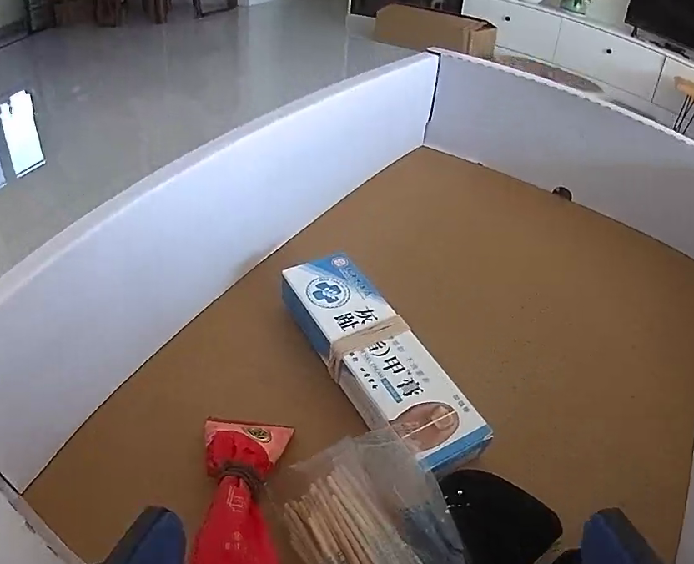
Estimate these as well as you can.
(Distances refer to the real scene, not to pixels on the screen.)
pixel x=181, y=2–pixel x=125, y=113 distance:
2.33 m
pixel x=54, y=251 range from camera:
0.19 m
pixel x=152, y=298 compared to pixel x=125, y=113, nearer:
Pixel x=152, y=298
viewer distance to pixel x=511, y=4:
2.55 m
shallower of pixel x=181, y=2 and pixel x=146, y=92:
Pixel x=146, y=92
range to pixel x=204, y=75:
2.47 m
